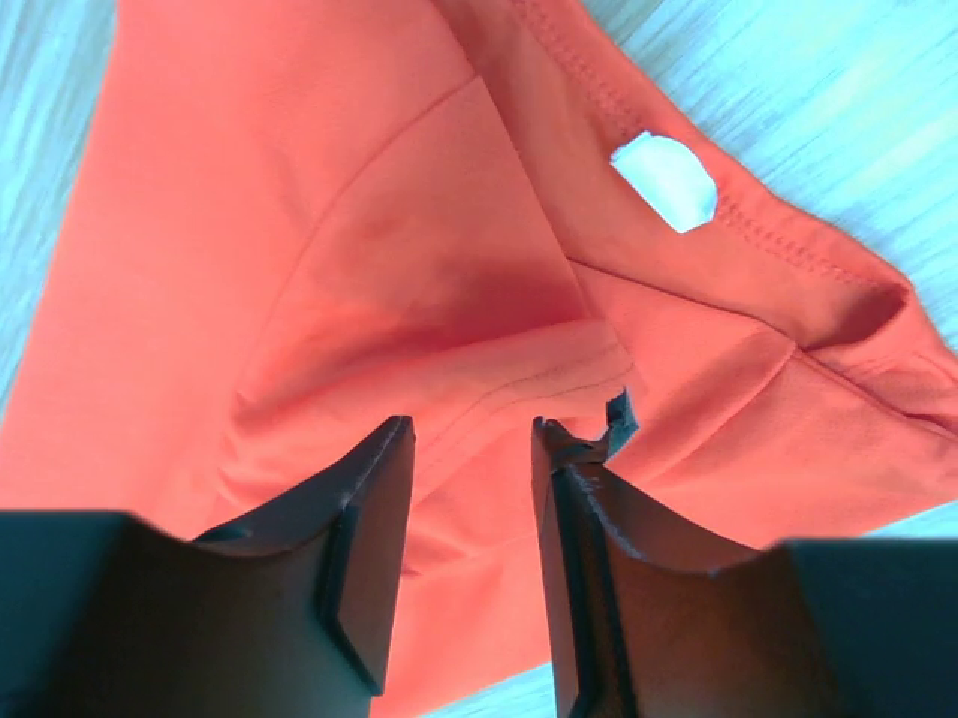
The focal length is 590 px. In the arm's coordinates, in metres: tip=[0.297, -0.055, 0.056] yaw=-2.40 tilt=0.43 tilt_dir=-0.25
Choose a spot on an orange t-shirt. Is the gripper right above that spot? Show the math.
Orange t-shirt: pixel (351, 213)
Going straight down, the gripper lands at: (488, 388)
Error right in the image ≈ -0.040 m
Error up in the image ≈ 0.046 m
Image right, in the arm's axes = (cos(yaw), sin(yaw)) = (cos(-2.40), sin(-2.40)) = (-0.737, -0.675)
Image up, in the arm's axes = (-sin(yaw), cos(yaw)) = (0.675, -0.737)
Move = error right * image right + error up * image up = -0.040 * (-0.737, -0.675) + 0.046 * (0.675, -0.737) = (0.061, -0.007) m
Target = tip + move = (0.297, -0.055) + (0.061, -0.007) = (0.358, -0.062) m
Distance to move = sqrt(0.061^2 + (-0.007)^2) = 0.061 m
Lined up (within 0.02 m)? 0.061 >= 0.02, so no
